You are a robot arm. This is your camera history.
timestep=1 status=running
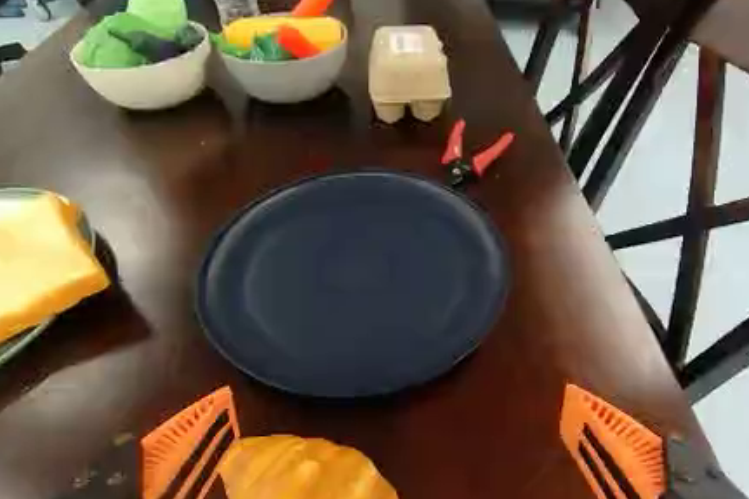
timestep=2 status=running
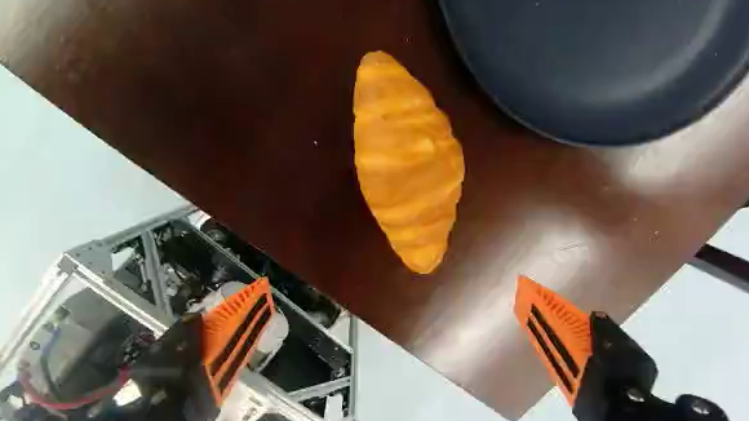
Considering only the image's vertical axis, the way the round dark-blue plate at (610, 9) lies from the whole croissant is up.
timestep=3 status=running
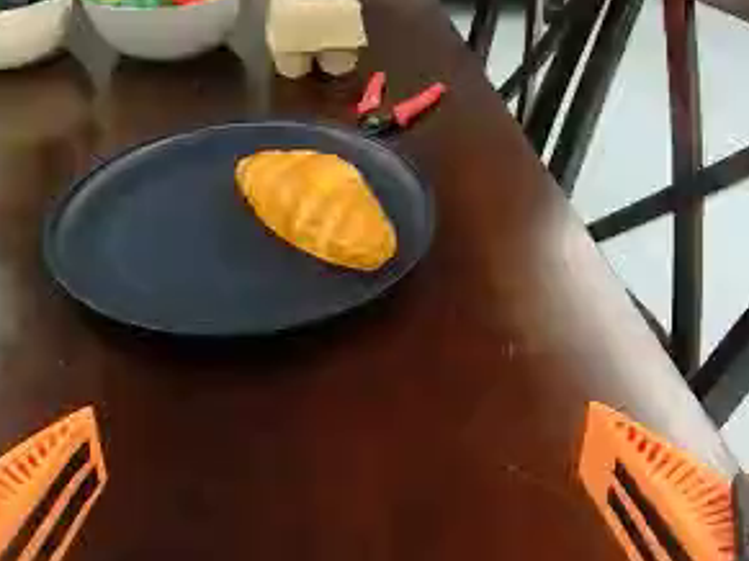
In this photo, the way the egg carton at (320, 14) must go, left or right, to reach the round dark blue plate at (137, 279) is left.
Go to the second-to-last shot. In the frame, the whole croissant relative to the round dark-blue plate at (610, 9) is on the left.
